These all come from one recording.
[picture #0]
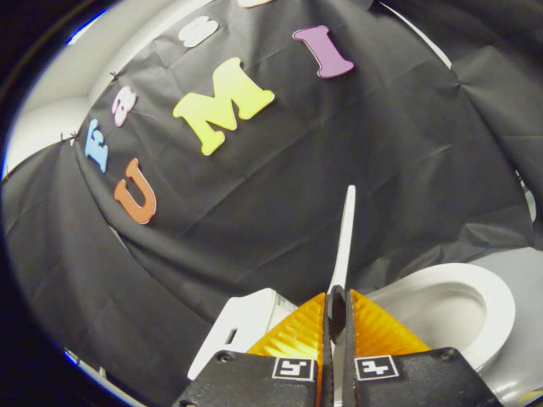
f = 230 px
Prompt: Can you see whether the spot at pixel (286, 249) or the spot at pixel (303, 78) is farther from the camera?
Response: I think the spot at pixel (286, 249).

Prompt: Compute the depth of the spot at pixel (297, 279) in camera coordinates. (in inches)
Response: Roughly 44.6 inches.

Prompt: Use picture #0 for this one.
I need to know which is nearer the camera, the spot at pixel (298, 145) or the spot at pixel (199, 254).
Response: The spot at pixel (298, 145), it seems.

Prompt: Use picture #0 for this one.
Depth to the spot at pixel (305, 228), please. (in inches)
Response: Estimated at 39.6 inches.

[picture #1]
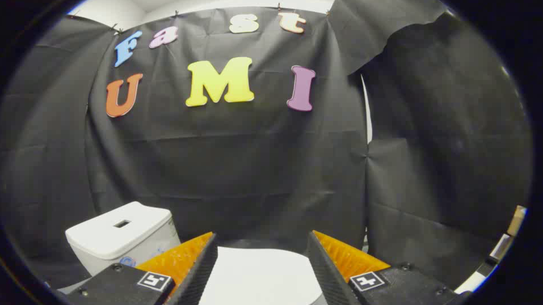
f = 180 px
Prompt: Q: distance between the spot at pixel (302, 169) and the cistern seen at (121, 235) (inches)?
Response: ~38.4 inches

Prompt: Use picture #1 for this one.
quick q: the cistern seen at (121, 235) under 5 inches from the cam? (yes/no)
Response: No.

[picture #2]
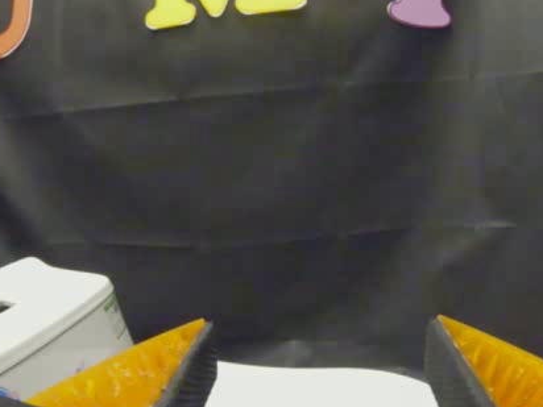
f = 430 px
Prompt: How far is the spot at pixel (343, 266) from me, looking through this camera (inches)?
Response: Close to 42.6 inches.

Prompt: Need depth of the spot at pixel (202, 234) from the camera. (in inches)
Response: About 43.1 inches.

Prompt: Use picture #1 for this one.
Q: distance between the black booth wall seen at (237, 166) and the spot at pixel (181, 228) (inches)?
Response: Looks like 25.7 inches.

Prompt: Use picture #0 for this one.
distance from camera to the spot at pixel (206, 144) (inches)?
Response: About 36.5 inches.

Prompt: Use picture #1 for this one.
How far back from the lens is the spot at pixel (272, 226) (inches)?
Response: Estimated at 43.2 inches.

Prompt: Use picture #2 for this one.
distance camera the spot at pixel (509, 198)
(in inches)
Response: 35.5 inches from the camera.

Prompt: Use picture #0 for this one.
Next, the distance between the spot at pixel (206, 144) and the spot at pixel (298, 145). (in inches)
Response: approx 15.9 inches

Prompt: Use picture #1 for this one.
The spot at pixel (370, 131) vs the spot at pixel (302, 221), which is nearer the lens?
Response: Pretty sure it's the spot at pixel (370, 131).

